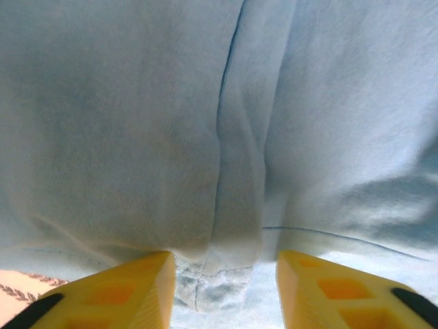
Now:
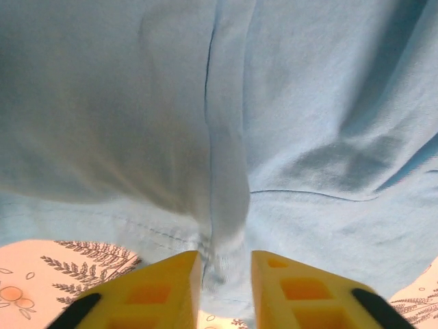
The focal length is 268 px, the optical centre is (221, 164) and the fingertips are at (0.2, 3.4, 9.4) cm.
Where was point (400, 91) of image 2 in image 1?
out of view
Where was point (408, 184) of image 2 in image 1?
out of view
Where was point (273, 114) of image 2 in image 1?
[327, 129]
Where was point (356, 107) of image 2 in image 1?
out of view
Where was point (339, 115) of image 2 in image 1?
[425, 138]
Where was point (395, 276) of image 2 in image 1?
out of view
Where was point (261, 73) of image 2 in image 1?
[321, 66]
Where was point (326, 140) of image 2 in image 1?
[396, 170]
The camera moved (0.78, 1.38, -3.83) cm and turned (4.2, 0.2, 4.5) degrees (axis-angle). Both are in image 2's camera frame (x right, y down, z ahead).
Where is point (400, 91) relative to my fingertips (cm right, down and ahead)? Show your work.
Same point in image 1: out of view, so can't triangulate
Estimated depth: about 10.3 cm
Right of the camera: about 7.0 cm
Down from the camera: about -2.9 cm
From the fingertips = (right, down, depth) - fingertips = (7.0, -2.9, 10.3) - (0.2, 3.4, 9.4) = (6.8, -6.3, 0.9) cm
Between the fingers? no
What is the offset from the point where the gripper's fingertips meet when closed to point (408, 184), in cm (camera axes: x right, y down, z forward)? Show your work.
Same point in image 1: out of view, so can't triangulate
Estimated depth: about 12.9 cm
Right of the camera = (x - centre x) * depth / focal length = (408 - 221) * 12.9 / 268 = 9.0 cm
Down from the camera = (y - centre y) * depth / focal length = (184 - 164) * 12.9 / 268 = 1.0 cm
From the fingertips = (right, down, depth) - fingertips = (9.0, 1.0, 12.9) - (0.2, 3.4, 9.4) = (8.8, -2.4, 3.5) cm
Between the fingers? no
